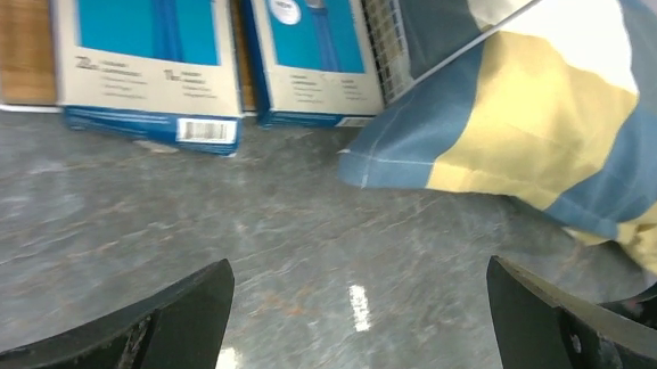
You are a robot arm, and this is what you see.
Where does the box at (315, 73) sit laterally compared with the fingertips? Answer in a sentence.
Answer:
Relative to the jaws, the side-to-side position of the box at (315, 73) is 39 millimeters to the left.
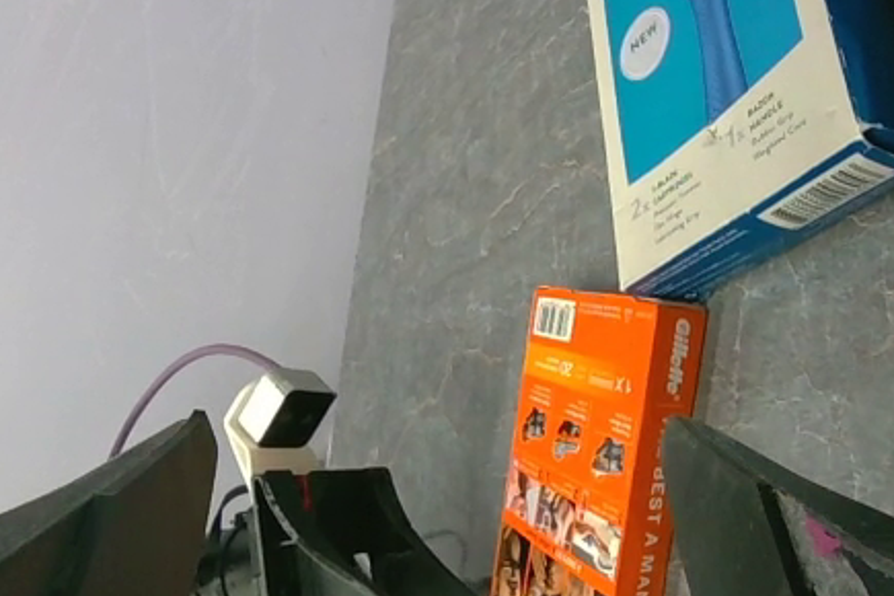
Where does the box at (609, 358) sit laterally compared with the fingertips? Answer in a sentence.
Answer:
Relative to the jaws, the side-to-side position of the box at (609, 358) is 68 millimeters to the right.
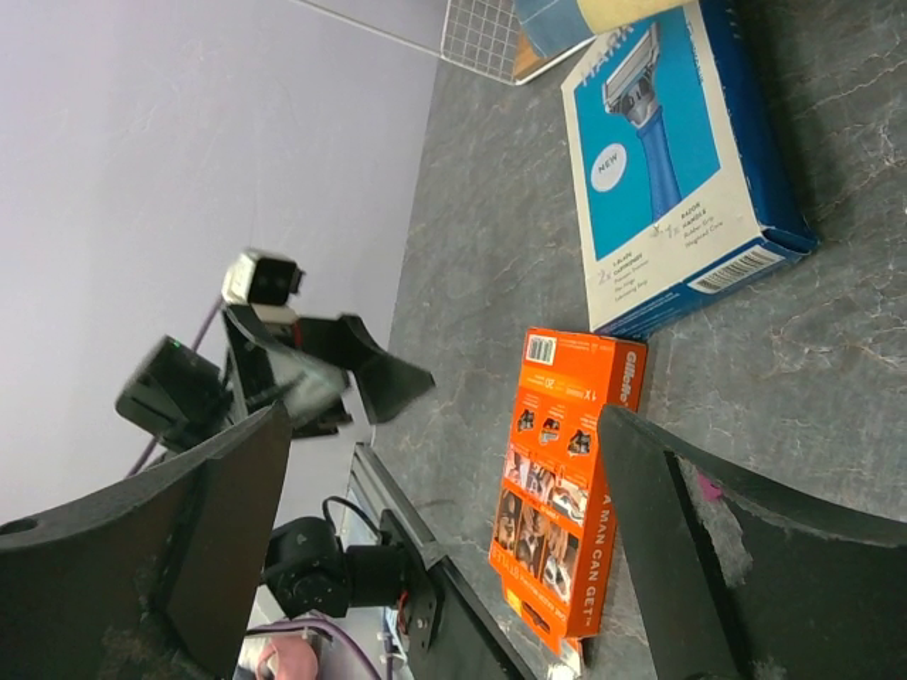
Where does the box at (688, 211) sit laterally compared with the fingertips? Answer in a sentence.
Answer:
Relative to the jaws, the side-to-side position of the box at (688, 211) is 115 millimeters to the right.
